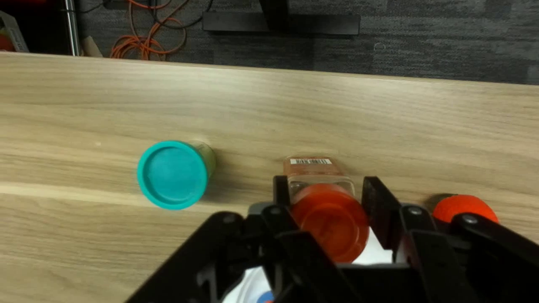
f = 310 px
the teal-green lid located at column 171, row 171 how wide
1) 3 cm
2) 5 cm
2
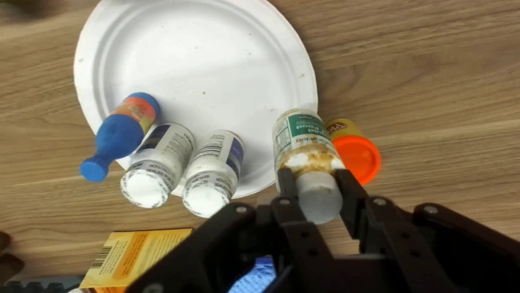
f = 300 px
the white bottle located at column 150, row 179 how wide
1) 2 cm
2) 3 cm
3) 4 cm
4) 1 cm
3
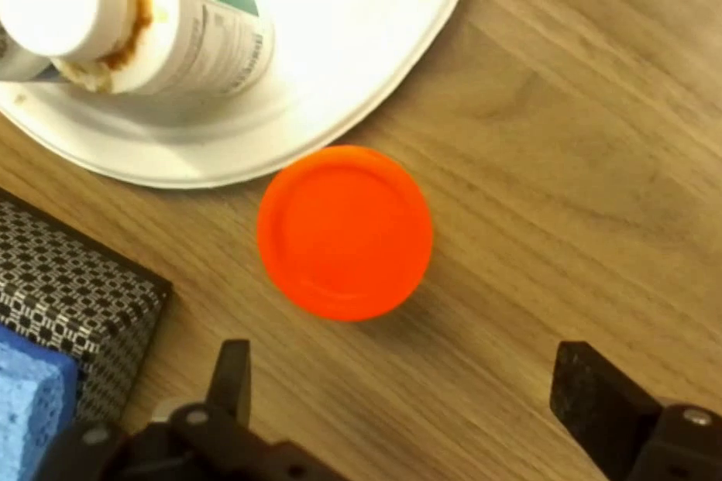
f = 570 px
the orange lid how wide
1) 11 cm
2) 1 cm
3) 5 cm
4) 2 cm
3
